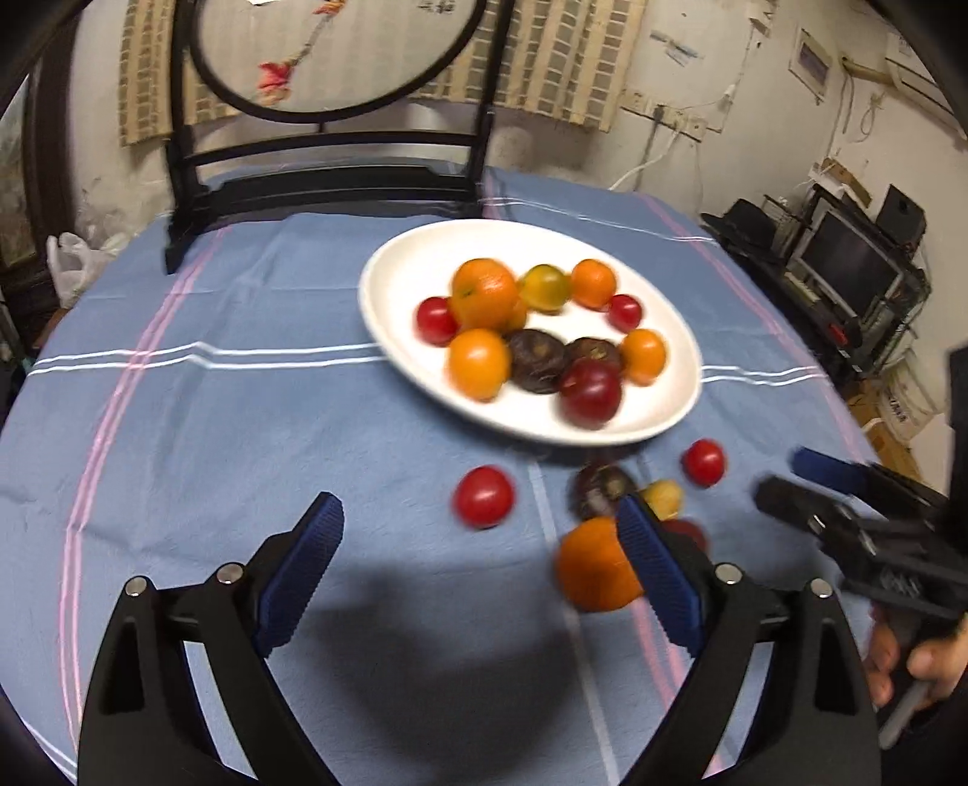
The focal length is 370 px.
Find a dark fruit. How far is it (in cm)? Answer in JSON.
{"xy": [601, 486], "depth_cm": 17.9}
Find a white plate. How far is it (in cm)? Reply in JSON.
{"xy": [417, 255], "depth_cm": 28.9}
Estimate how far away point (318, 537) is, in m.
0.091
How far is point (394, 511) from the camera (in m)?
0.173
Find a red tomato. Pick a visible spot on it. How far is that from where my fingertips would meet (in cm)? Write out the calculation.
Where the fingertips would meet: pixel (478, 494), depth ~ 13.1 cm
Red tomato: pixel (484, 497), depth ~ 16.4 cm
Forward = object depth - fingertip depth = 16.4 - 13.1 = 3.3 cm
Right of the fingertips ~ 0.3 cm
Down from the fingertips ~ 1.0 cm
Straight-line distance = sqrt(forward**2 + right**2 + down**2) = sqrt(3.3**2 + 0.3**2 + 1.0**2) = 3.5 cm
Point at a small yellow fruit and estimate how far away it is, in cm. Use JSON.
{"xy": [666, 497], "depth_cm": 17.8}
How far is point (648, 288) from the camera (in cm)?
31.0
